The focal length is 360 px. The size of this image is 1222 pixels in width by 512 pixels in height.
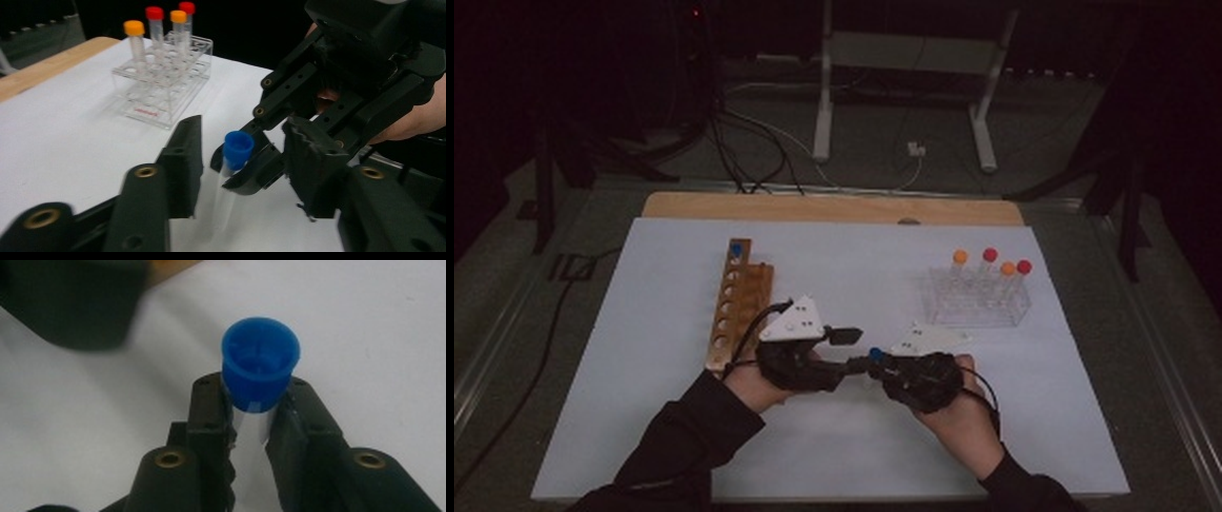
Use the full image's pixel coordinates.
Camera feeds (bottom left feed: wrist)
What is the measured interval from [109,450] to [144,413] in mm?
29

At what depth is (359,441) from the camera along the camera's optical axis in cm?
21.2

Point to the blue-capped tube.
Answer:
(259, 371)

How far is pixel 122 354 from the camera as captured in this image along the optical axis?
239 mm

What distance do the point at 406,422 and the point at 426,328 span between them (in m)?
0.085

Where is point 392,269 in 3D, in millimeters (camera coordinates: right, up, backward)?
(139, 96, -296)

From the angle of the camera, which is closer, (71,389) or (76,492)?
(76,492)

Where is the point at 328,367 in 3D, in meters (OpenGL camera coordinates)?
(0.070, 0.012, -0.240)

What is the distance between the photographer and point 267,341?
0.219 feet

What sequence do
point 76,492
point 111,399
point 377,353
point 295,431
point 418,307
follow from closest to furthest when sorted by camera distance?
point 295,431
point 76,492
point 111,399
point 377,353
point 418,307

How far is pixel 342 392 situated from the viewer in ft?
0.754

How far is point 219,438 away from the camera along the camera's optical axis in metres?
0.074

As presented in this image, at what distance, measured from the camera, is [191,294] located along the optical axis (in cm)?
27.3

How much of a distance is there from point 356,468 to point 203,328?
19.8cm

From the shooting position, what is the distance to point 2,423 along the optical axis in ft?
0.683

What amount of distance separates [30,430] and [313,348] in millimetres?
188

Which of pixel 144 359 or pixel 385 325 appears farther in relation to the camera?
pixel 385 325

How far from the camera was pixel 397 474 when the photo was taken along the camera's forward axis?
6.7cm
